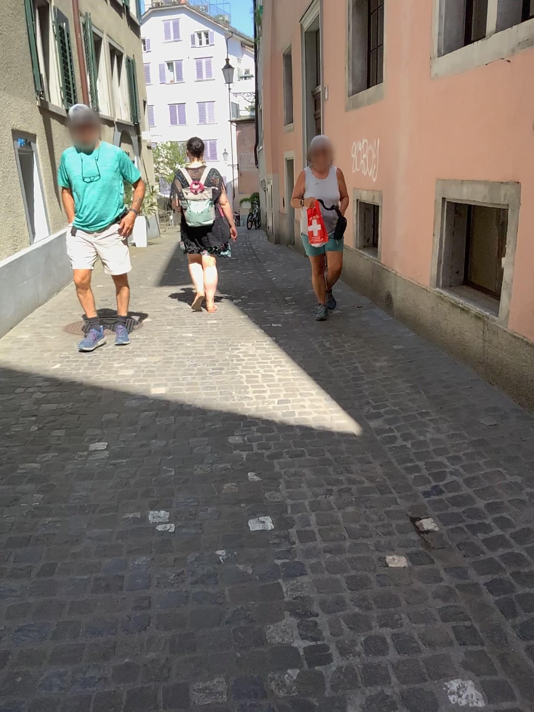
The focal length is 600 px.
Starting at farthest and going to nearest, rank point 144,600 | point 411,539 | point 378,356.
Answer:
point 378,356
point 411,539
point 144,600

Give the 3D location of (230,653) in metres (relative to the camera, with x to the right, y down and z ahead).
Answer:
(-0.11, 0.88, 1.74)

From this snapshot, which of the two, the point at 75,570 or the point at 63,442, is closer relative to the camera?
the point at 75,570

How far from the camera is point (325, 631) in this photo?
1.84 metres

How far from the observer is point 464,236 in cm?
450

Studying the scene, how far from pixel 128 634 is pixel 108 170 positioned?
363cm

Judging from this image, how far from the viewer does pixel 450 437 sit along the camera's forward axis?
120 inches

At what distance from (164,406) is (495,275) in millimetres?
2665

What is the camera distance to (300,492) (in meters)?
2.62

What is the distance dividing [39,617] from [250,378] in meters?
2.35

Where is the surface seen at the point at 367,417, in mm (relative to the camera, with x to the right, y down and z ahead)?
(566, 362, 3402)

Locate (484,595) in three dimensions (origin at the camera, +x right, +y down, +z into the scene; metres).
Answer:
(0.72, 0.80, 1.98)

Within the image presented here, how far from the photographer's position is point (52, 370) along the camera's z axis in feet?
13.7

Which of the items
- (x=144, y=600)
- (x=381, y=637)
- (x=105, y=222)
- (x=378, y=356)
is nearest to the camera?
(x=381, y=637)

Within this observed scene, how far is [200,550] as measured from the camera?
2217 mm

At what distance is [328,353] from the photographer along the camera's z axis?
451 cm

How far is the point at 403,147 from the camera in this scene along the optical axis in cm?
471

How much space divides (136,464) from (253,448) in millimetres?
588

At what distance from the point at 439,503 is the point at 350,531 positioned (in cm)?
43

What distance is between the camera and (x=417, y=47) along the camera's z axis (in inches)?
176

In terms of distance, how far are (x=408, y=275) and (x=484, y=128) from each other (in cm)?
141

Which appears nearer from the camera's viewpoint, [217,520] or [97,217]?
[217,520]
